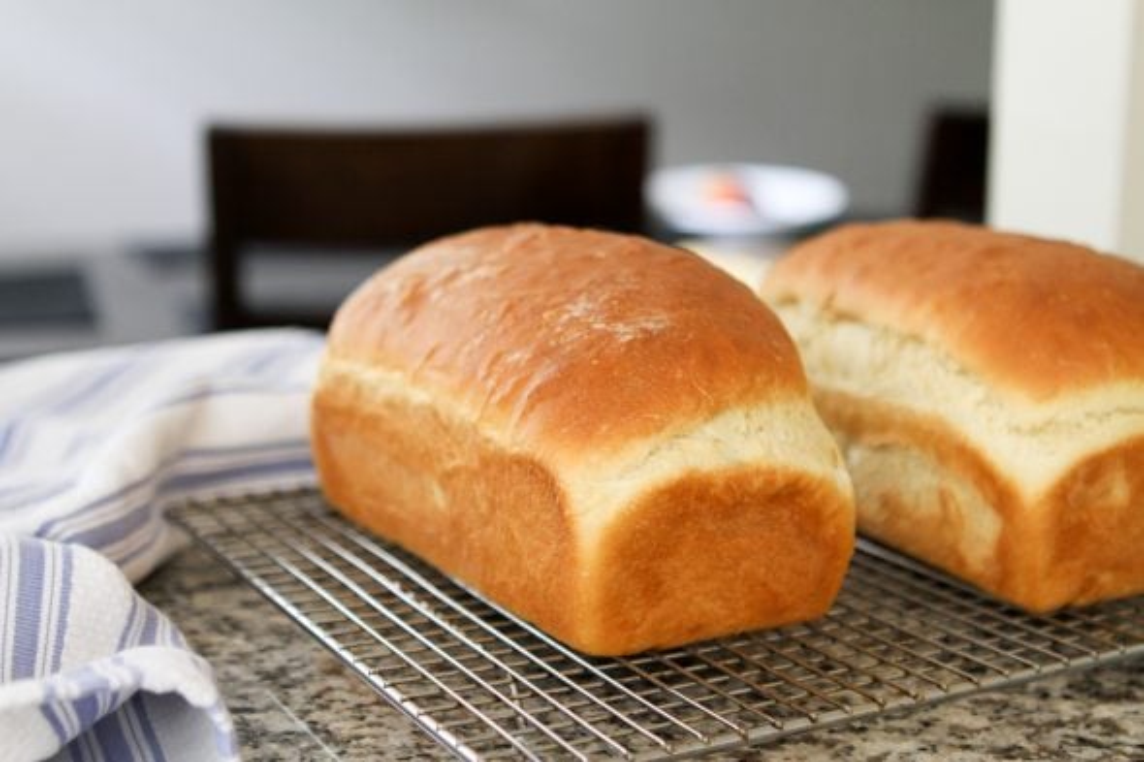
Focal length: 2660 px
Operator: How far does the camera sit from the white plate in m? Roughly is fine.
Robot: 3.2 meters
